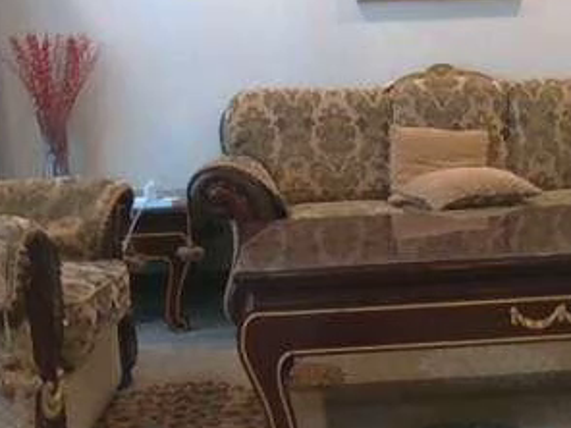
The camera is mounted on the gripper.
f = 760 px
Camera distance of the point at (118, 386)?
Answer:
About 2.39 metres from the camera.
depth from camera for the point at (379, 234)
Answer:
It's about 2.05 metres away.
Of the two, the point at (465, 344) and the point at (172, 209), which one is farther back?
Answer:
My answer is the point at (172, 209).
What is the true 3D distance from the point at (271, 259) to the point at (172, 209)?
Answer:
Roughly 1.28 metres.
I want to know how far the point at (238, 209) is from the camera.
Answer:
2.90 metres, roughly.
